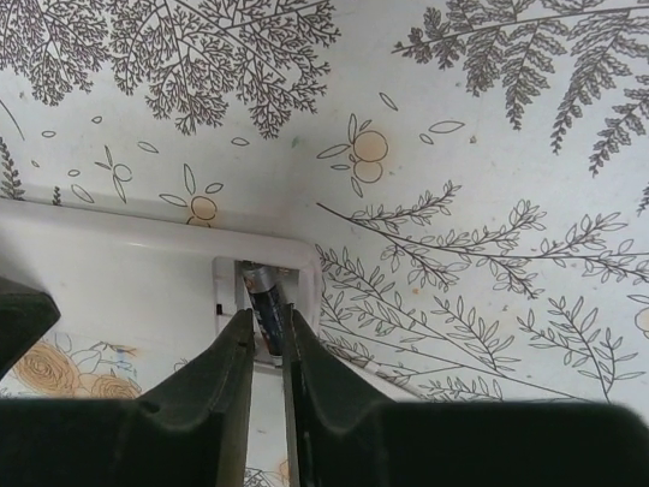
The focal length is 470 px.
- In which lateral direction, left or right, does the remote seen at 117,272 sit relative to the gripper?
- left
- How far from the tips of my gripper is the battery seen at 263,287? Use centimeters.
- around 1.4 centimeters
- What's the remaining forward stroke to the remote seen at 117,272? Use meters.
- around 0.023 meters
